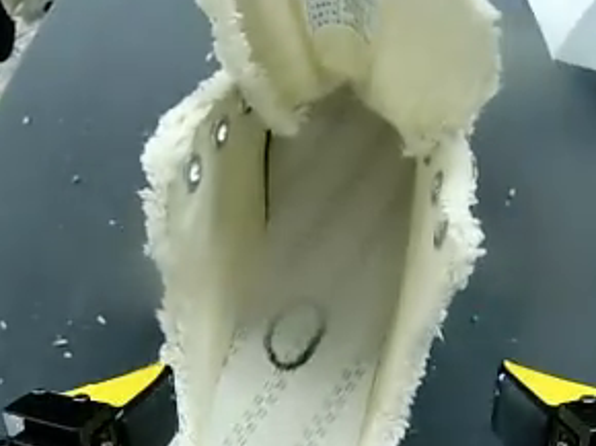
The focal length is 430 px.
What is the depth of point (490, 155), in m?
0.24
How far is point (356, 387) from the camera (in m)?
0.17
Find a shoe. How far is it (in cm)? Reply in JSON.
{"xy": [317, 237], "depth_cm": 19.6}
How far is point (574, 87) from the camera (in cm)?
27.4
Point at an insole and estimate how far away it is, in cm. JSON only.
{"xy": [317, 309], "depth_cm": 18.2}
